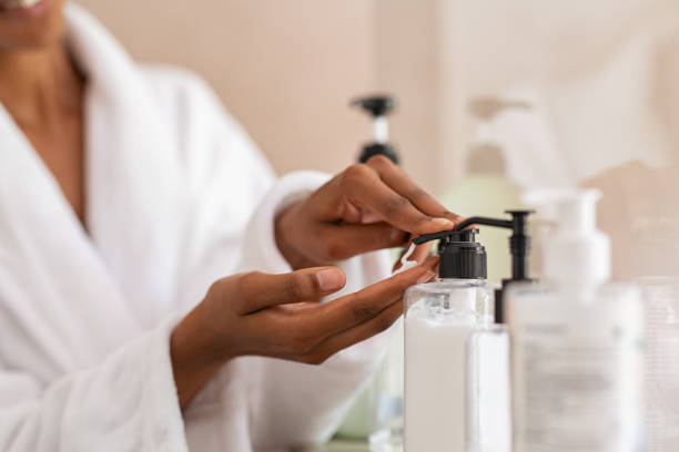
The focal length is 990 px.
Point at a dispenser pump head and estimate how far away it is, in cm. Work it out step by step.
Location: (577, 242)
Edge pixels: (577, 191), (578, 284)
Size in pixels = sqrt((578 - 577)^2 + (284 - 191)^2) = 93 px
True size: about 4.7 cm
Distance from the camera = focal length * true size / size in pixels = 990 * 4.7 / 93 = 50.0 cm
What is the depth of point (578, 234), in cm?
50.2
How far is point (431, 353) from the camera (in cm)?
57.5
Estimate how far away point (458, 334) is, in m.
0.565
